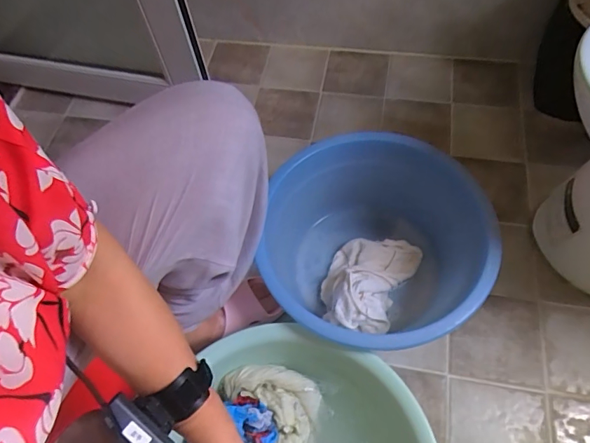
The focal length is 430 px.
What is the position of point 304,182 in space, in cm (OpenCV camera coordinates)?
(1.7, -7.1, 78.3)

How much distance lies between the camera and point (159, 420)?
389mm

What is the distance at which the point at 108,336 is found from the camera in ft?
1.262

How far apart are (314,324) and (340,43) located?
0.820 metres

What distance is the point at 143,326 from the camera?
1.280 ft

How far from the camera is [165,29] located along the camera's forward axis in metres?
0.803

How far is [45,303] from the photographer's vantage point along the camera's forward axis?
1.038 feet

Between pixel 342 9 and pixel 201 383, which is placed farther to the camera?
pixel 342 9

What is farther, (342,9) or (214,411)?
(342,9)

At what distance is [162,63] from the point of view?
2.880ft

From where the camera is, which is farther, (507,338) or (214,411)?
(507,338)

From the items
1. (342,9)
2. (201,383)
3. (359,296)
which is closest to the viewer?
(201,383)

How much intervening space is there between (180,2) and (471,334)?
76.0 centimetres

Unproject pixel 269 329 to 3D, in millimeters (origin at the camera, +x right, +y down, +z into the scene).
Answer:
(-38, 159, 633)

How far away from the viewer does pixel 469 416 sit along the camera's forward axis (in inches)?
26.67

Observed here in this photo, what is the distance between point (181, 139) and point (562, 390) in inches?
27.19

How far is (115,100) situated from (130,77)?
0.338 feet

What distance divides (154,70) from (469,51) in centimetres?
75.3

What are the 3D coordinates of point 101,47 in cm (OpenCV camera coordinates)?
(-40.3, -36.4, 90.1)

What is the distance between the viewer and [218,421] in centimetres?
40.9

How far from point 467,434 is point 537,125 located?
66.2 centimetres

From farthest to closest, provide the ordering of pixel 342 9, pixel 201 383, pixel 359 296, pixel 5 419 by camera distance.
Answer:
pixel 342 9 → pixel 359 296 → pixel 201 383 → pixel 5 419

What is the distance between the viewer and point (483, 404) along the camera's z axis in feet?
2.244
